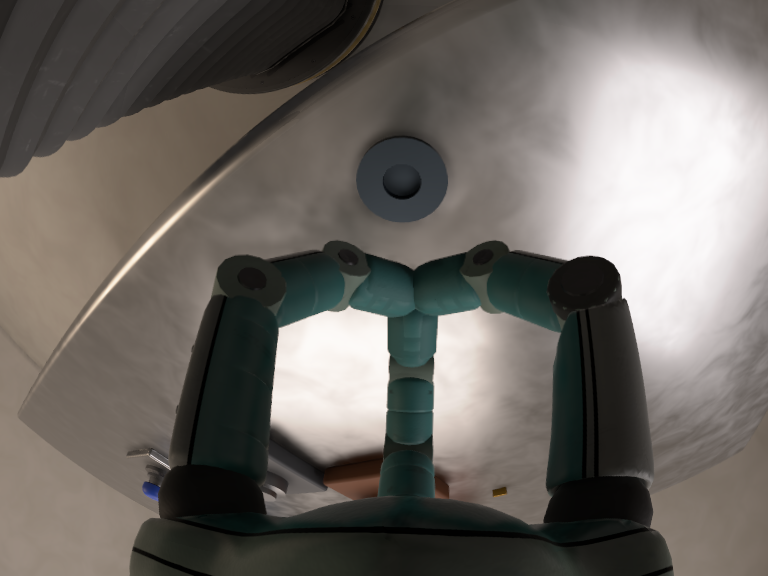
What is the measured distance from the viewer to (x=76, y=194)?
44.58 inches

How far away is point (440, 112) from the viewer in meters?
0.18

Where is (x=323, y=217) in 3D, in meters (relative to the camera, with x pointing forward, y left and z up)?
(0.221, 0.038, 0.044)

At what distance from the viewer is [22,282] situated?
4.958 ft

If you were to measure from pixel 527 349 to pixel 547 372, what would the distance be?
42 mm

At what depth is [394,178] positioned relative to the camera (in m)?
0.20

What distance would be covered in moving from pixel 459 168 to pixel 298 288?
0.14 m

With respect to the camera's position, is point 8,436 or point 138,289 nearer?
point 138,289

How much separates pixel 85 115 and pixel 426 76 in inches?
12.04

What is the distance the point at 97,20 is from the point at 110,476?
1.19 meters

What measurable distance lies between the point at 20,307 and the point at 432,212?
3.07m

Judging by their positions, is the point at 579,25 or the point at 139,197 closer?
the point at 579,25

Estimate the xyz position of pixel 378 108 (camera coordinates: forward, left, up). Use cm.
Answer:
(17.7, 0.3, 9.6)

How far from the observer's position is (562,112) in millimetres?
167

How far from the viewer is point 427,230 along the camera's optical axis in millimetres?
221

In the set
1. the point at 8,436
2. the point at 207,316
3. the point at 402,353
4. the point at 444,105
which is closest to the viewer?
the point at 207,316

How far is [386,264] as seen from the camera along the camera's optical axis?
11.3cm

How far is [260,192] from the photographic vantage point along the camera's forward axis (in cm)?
21.2

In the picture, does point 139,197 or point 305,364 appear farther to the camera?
point 139,197

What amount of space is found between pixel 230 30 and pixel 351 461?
0.54 m

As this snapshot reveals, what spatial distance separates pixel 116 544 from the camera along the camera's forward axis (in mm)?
2052

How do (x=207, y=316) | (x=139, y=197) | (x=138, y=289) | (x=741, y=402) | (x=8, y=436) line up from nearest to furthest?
(x=207, y=316)
(x=138, y=289)
(x=741, y=402)
(x=139, y=197)
(x=8, y=436)

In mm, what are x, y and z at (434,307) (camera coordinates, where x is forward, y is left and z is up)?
(112, -16, -6)
